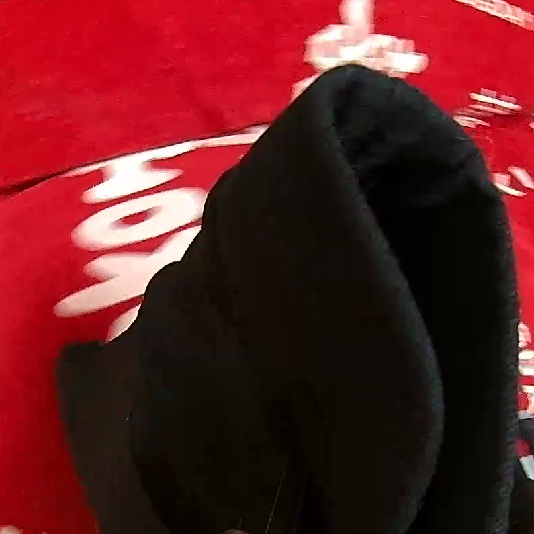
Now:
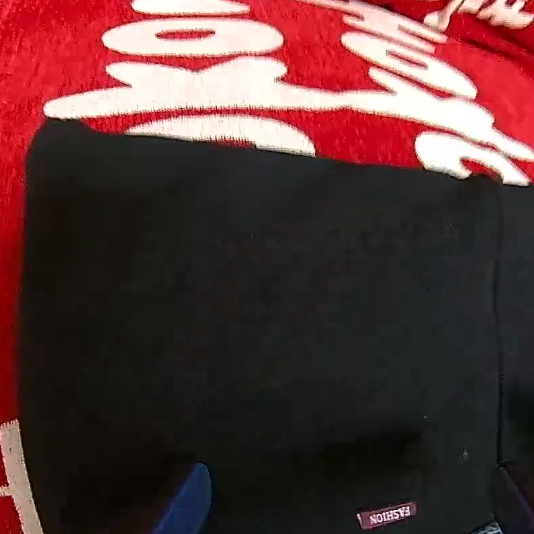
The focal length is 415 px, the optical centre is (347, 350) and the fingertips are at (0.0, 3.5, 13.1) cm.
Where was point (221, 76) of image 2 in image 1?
[173, 251]
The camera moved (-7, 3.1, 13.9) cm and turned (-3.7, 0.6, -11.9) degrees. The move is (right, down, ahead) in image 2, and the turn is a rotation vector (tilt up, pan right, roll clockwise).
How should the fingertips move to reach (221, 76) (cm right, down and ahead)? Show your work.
Same point in image 1: (173, 251)
Lens distortion: too large to triangulate
Depth by eye ≈ 22.5 cm
Right of the camera ≈ -8.5 cm
Down from the camera ≈ -18.4 cm
Offset = (right, down, depth) - fingertips = (-8.5, -18.4, 22.5) - (0.0, 3.5, 13.1) = (-8.5, -21.9, 9.4) cm
Would the fingertips close on that exact spot? no
